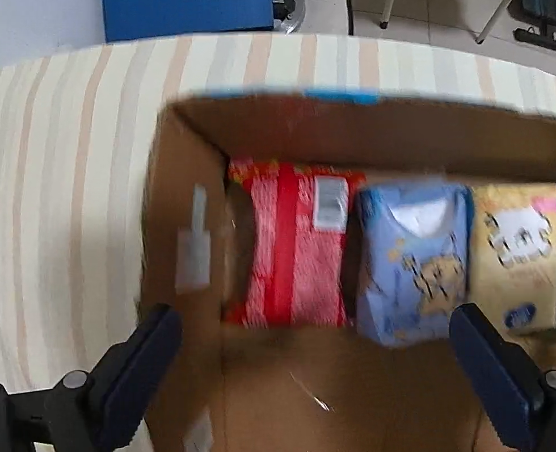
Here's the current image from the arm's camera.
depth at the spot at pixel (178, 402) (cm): 16.3
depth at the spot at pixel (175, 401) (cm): 15.9
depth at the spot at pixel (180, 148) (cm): 15.1
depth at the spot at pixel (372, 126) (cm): 14.3
